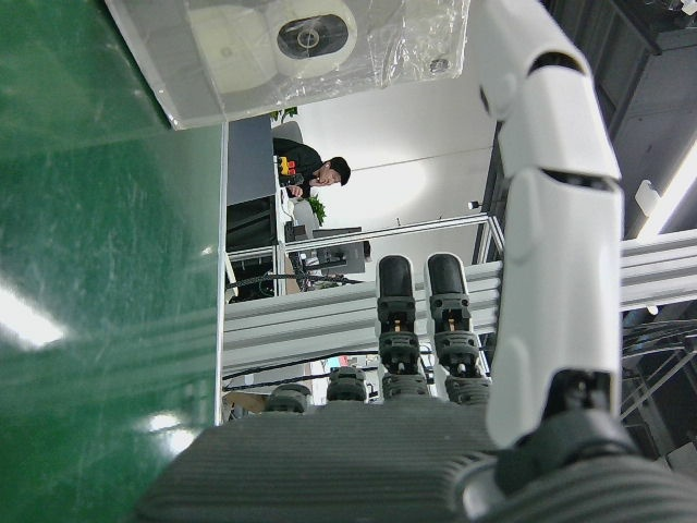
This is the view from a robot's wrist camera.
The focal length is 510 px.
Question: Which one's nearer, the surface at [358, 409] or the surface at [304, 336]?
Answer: the surface at [358, 409]

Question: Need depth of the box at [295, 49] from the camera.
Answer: about 0.258 m

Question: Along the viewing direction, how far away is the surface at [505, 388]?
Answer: about 0.079 m

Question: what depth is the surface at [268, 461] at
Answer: about 0.089 m

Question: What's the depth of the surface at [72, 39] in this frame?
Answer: about 0.177 m

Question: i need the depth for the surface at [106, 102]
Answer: about 0.201 m

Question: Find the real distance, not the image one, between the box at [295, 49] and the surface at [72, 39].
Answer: about 0.111 m

